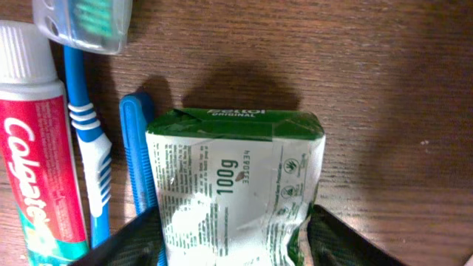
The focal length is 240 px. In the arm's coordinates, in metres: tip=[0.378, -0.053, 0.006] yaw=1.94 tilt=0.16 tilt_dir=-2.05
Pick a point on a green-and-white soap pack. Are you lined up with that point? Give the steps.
Green-and-white soap pack: at (236, 177)
Where the gripper would land: (234, 218)
Gap right in the image ≈ 0.002 m
Gap up in the image ≈ 0.027 m
Image right, in the arm's axes = (cos(yaw), sin(yaw)) = (cos(1.94), sin(1.94)) = (-0.361, 0.933)
Image up, in the arm's axes = (-sin(yaw), cos(yaw)) = (-0.933, -0.361)
Move = gap right * image right + gap up * image up = 0.002 * (-0.361, 0.933) + 0.027 * (-0.933, -0.361) = (-0.026, -0.008) m
Goal = tip + move = (0.378, -0.053) + (-0.026, -0.008) = (0.352, -0.061) m
Length of the move = sqrt((-0.026)^2 + (-0.008)^2) = 0.027 m
Lined up (within 0.02 m)? 0.027 >= 0.02, so no
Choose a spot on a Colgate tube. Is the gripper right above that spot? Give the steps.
Colgate tube: at (37, 162)
Where the gripper would land: (234, 218)
Gap right in the image ≈ -0.074 m
Gap up in the image ≈ 0.022 m
Image right, in the arm's axes = (cos(yaw), sin(yaw)) = (cos(1.94), sin(1.94)) = (-0.361, 0.933)
Image up, in the arm's axes = (-sin(yaw), cos(yaw)) = (-0.933, -0.361)
Move = gap right * image right + gap up * image up = -0.074 * (-0.361, 0.933) + 0.022 * (-0.933, -0.361) = (0.006, -0.077) m
Goal = tip + move = (0.378, -0.053) + (0.006, -0.077) = (0.384, -0.130) m
Length of the move = sqrt(0.006^2 + (-0.077)^2) = 0.077 m
Lined up (within 0.02 m)? 0.077 >= 0.02, so no
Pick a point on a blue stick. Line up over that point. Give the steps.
Blue stick: at (137, 148)
Where the gripper would land: (234, 218)
Gap right in the image ≈ -0.038 m
Gap up in the image ≈ 0.026 m
Image right, in the arm's axes = (cos(yaw), sin(yaw)) = (cos(1.94), sin(1.94)) = (-0.361, 0.933)
Image up, in the arm's axes = (-sin(yaw), cos(yaw)) = (-0.933, -0.361)
Move = gap right * image right + gap up * image up = -0.038 * (-0.361, 0.933) + 0.026 * (-0.933, -0.361) = (-0.011, -0.045) m
Goal = tip + move = (0.378, -0.053) + (-0.011, -0.045) = (0.367, -0.098) m
Length of the move = sqrt((-0.011)^2 + (-0.045)^2) = 0.046 m
Lined up to begin with (within 0.02 m)? 0.046 >= 0.02, so no
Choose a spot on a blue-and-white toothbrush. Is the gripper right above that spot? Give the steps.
Blue-and-white toothbrush: at (87, 140)
Where the gripper would land: (234, 218)
Gap right in the image ≈ -0.059 m
Gap up in the image ≈ 0.028 m
Image right, in the arm's axes = (cos(yaw), sin(yaw)) = (cos(1.94), sin(1.94)) = (-0.361, 0.933)
Image up, in the arm's axes = (-sin(yaw), cos(yaw)) = (-0.933, -0.361)
Move = gap right * image right + gap up * image up = -0.059 * (-0.361, 0.933) + 0.028 * (-0.933, -0.361) = (-0.005, -0.065) m
Goal = tip + move = (0.378, -0.053) + (-0.005, -0.065) = (0.373, -0.118) m
Length of the move = sqrt((-0.005)^2 + (-0.065)^2) = 0.065 m
Lined up (within 0.02 m)? 0.065 >= 0.02, so no
